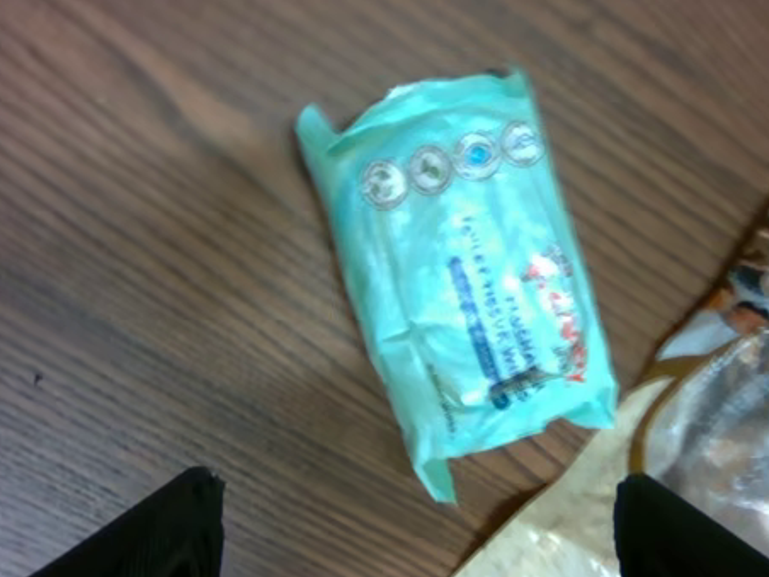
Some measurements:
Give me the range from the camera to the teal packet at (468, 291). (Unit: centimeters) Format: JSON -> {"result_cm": 16.7}
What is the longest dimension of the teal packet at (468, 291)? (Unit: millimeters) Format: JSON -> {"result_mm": 116}
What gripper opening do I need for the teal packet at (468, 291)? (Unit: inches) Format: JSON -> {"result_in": 2.9}
